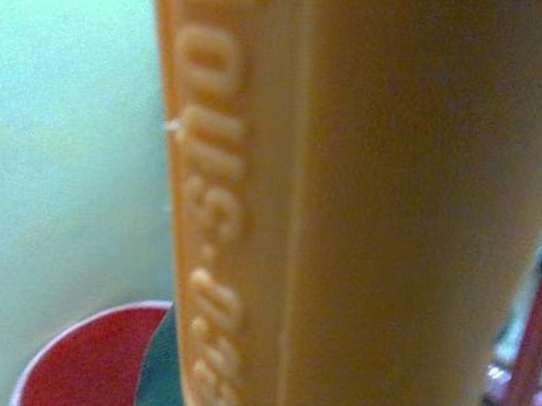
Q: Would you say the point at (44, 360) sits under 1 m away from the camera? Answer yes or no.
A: Yes.
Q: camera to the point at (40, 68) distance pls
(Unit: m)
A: 0.598
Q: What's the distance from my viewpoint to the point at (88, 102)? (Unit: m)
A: 0.668
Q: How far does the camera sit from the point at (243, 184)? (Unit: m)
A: 0.052
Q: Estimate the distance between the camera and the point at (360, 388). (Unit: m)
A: 0.057
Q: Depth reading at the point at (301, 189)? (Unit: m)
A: 0.049
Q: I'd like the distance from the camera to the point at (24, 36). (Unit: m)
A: 0.570
